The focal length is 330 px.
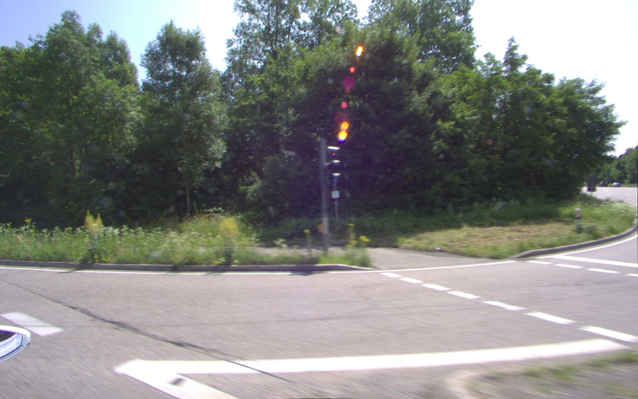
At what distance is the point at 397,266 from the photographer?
8.72m

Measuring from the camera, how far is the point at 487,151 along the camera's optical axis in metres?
23.3

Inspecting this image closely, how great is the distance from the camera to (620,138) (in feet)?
75.9

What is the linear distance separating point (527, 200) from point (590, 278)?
15375 millimetres

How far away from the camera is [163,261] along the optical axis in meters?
8.45

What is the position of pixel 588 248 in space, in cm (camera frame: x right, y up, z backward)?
(879, -134, -1065)

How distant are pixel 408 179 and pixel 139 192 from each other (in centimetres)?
1488

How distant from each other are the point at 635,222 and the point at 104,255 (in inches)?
953

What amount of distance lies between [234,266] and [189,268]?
1.14 metres

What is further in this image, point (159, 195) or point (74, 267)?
point (159, 195)

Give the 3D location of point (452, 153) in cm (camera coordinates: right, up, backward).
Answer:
(727, 272, -1777)

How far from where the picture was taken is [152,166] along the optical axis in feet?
61.3

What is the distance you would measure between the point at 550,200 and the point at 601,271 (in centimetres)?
1652

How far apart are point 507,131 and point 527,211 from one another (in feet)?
19.7

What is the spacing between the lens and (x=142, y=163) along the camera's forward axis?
18.9m

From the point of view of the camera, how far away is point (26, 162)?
18657 mm

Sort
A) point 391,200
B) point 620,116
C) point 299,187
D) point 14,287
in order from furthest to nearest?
1. point 620,116
2. point 391,200
3. point 299,187
4. point 14,287

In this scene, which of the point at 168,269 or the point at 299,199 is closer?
the point at 168,269

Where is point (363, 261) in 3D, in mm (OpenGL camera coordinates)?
(1151, -1414, -8523)

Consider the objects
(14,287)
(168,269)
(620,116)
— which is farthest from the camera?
(620,116)

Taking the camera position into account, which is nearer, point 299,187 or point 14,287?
point 14,287

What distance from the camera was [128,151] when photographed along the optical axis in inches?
729

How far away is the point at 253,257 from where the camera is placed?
27.5 ft
